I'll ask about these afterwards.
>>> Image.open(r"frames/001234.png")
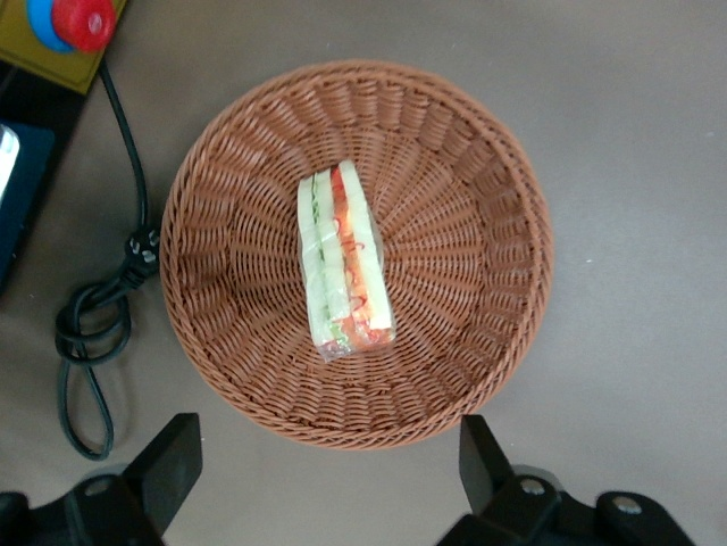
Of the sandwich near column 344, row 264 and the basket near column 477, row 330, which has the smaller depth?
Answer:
The sandwich is closer.
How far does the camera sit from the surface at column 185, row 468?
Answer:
Somewhere near 13.6 cm.
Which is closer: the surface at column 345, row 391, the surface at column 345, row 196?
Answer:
The surface at column 345, row 196, it seems.
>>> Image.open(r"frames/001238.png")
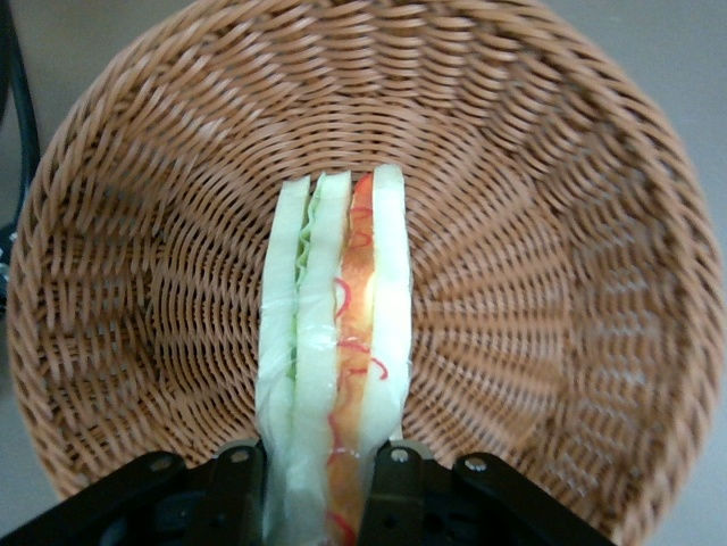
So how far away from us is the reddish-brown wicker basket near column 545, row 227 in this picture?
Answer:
Looks like 20.9 cm.
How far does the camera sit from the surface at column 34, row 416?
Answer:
It's about 19.3 cm away.
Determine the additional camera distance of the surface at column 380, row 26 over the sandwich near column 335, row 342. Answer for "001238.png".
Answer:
Roughly 5.4 cm farther from the camera.
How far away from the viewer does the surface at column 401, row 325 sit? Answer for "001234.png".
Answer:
37.4 cm.
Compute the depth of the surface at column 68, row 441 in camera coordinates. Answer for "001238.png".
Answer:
Somewhere near 19.5 cm.
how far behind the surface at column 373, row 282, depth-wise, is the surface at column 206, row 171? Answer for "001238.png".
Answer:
8.1 cm farther.
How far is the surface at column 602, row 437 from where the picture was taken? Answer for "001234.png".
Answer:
40.7 cm or so.
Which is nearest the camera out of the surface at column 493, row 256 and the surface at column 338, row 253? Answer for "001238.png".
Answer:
The surface at column 338, row 253 is closest.
